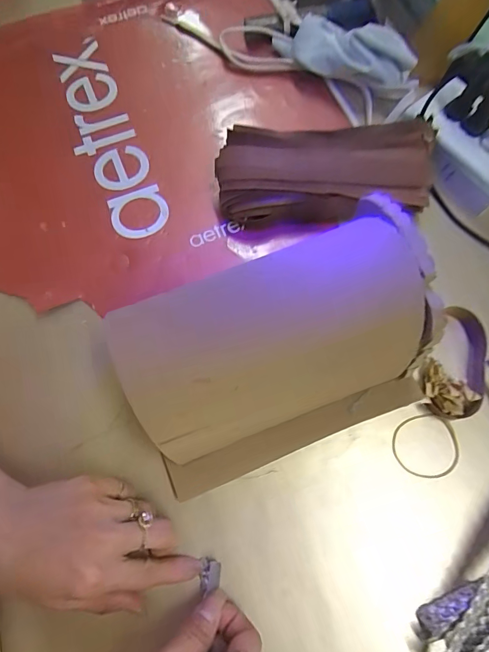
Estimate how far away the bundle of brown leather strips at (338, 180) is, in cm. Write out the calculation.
Opposite edges: (216, 177), (430, 168)
Physical size ≈ 19.4 cm
Size in pixels = √((430 − 216)² + (177 − 168)²) = 214 px
Focal length ≈ 390 px
Depth = focal length × physical size / size in pixels = 390 × 19.4 / 214 = 35.4 cm
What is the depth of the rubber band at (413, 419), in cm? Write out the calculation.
Opposite edges: (391, 446), (459, 446)
Physical size ≈ 5.4 cm
Size in pixels = 459 − 391 = 68 px
Depth = focal length × physical size / size in pixels = 390 × 5.4 / 68 = 31.0 cm
